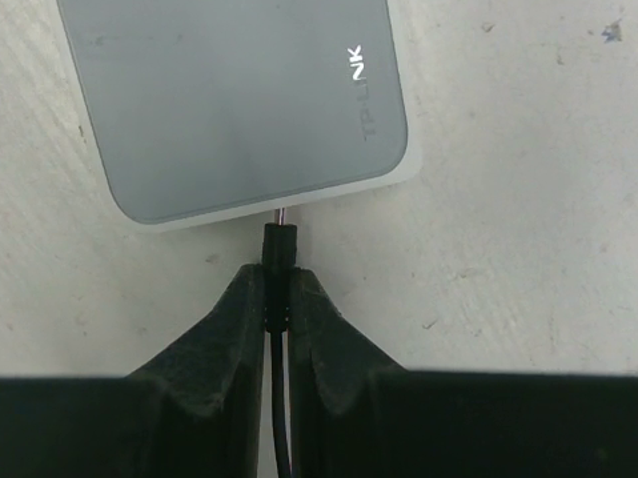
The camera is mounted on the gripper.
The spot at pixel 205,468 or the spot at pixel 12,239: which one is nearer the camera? The spot at pixel 205,468.
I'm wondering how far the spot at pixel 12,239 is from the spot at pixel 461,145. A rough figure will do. Roughly 0.12 m.
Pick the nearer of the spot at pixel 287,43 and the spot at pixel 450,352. The spot at pixel 287,43.
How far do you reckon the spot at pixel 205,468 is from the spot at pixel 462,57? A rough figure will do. Roughly 0.12 m.
